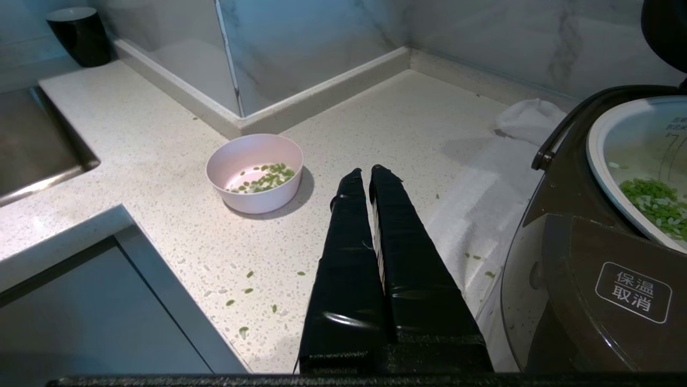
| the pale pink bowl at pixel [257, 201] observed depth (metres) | 0.392 |
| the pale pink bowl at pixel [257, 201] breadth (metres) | 0.116 |
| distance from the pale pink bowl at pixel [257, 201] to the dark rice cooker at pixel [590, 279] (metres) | 0.325 |
